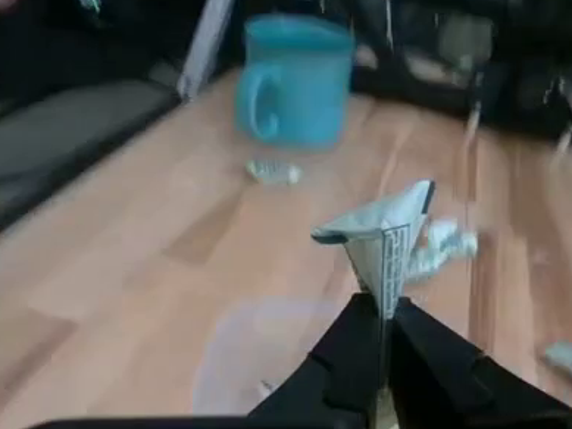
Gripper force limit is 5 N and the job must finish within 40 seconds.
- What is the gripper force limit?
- 5 N
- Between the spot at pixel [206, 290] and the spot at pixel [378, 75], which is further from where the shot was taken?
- The spot at pixel [378, 75].
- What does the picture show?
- A black gripper holds a crumpled, whitish wrapper over a wooden table with a mug and more wrapper-like scraps on it.
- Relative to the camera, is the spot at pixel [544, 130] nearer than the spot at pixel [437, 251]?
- No.
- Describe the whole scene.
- A wooden tabletop holds a teal mug, several pale crumpled scraps and a pale, flat-looking item near the gripper. A dark gripper in the foreground grasps a whitish piece of packaging. The background is dark, cluttered and blurry.
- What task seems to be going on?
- The gripper seems to be picking up crumpled wrappers from the table.
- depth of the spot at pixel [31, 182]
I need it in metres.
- 0.381 meters.
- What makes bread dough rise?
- Gas produced by yeast
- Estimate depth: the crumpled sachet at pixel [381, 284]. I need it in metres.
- 0.096 meters.
